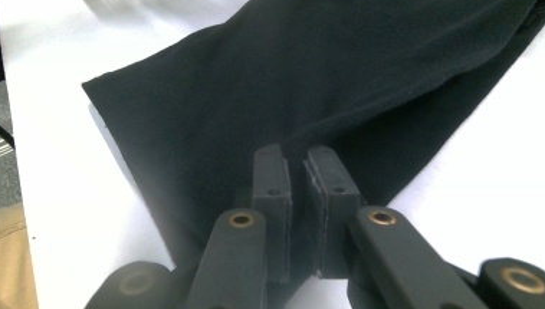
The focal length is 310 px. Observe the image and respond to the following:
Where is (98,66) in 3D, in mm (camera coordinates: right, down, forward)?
(-129, -65, 226)

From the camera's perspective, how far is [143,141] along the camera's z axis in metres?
0.166

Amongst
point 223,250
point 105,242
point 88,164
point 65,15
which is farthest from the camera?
point 65,15

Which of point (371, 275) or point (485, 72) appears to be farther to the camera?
point (485, 72)

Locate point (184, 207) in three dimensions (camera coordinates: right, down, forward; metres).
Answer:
(-0.038, 0.023, 0.136)

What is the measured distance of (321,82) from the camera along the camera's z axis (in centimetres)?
17.8

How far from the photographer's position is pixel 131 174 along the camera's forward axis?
0.164 meters

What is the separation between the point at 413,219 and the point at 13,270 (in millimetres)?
310

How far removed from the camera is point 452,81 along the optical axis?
182mm

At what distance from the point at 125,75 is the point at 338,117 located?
0.133m

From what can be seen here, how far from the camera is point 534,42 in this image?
8.44 inches

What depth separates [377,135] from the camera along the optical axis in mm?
162

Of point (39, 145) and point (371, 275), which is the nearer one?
point (371, 275)

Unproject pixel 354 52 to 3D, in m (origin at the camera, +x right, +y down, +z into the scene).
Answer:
(0.050, -0.062, 0.190)

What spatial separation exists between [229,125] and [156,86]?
2.21 inches

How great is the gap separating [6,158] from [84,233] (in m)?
1.287

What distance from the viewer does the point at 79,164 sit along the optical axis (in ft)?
0.558

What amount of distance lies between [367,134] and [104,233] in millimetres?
138

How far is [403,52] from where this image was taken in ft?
0.618

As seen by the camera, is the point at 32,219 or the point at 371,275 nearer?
the point at 371,275

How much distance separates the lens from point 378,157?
15.4cm

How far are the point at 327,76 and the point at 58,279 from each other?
0.545ft

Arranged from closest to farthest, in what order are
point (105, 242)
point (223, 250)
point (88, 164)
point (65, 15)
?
point (223, 250)
point (105, 242)
point (88, 164)
point (65, 15)
